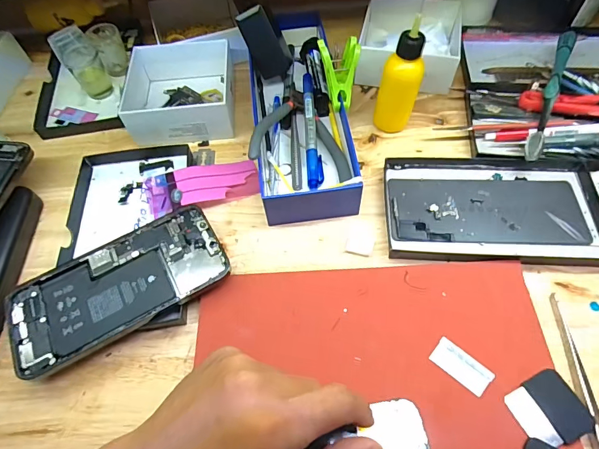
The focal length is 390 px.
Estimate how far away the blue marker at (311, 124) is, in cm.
37.4
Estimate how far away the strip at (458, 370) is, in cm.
26.5
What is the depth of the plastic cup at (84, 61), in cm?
40.2
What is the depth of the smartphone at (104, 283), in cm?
29.6
